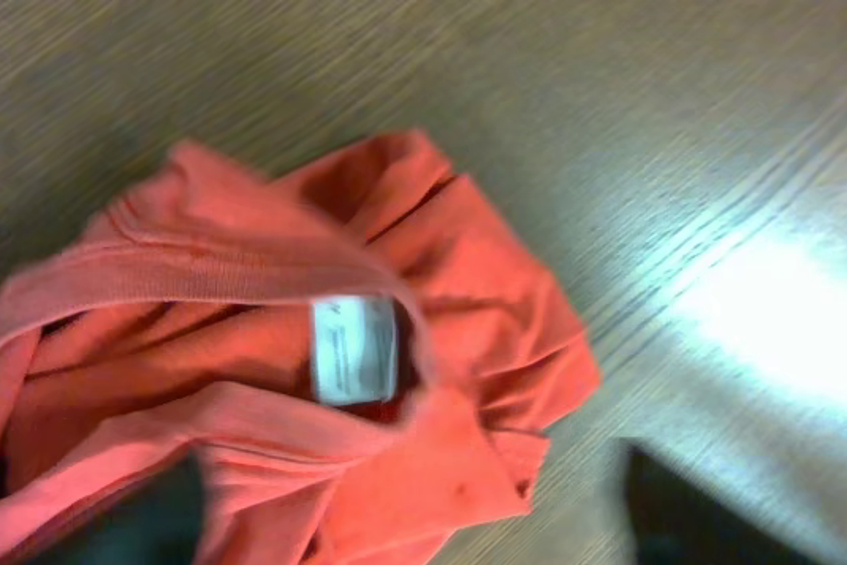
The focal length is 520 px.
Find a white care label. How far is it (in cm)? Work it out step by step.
Position in the image: (355, 358)
Endpoints: (354, 296), (354, 402)
Apparent size = 402 − 296 = 106 px
Physical size ≈ 3.3 cm
Distance from the camera = focal length × physical size / apparent size = 520 × 3.3 / 106 = 16.2 cm
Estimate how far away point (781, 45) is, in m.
0.28
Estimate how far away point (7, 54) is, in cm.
20.7
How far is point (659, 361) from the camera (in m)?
0.27
